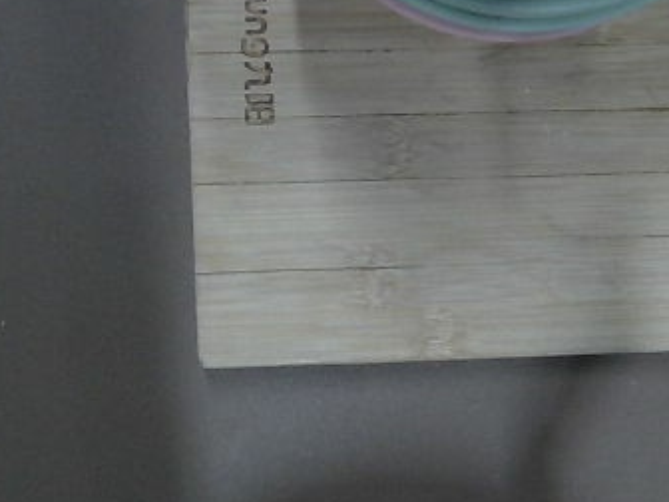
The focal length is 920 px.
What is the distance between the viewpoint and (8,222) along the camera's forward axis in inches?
12.80

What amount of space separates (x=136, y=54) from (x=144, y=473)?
14.8cm

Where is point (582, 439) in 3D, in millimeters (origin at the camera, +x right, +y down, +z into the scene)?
(90, 68, 335)

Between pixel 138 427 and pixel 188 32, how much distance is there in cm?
14.0

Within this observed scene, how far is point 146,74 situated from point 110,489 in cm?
14.8

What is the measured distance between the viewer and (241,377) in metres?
0.332

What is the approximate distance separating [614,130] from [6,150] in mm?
211

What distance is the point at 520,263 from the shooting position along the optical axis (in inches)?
12.51

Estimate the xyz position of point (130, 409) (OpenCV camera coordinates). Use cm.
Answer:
(-7.2, 5.6, 33.3)

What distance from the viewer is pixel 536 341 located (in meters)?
0.321

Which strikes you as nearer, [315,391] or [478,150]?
[478,150]

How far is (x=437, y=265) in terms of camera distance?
317mm

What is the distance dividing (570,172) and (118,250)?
0.160m

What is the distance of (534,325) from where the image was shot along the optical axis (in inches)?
12.62

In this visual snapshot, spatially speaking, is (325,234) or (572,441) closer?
(325,234)

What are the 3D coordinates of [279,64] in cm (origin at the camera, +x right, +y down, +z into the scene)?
(-1.9, -6.3, 30.8)

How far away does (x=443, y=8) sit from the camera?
9.13 inches

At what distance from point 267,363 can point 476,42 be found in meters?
0.131

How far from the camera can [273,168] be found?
312 millimetres

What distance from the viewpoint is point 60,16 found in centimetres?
31.7

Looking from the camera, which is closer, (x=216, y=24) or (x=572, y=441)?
(x=216, y=24)
